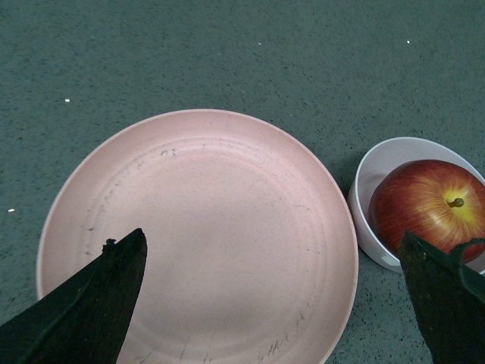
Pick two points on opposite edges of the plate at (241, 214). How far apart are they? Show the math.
True size ~ 22.2 cm
Opposite edges: (41, 236), (355, 236)
Size in the image = 355 - 41 = 314 px
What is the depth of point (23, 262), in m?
0.220
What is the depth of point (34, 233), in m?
0.230
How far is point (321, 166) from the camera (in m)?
0.249
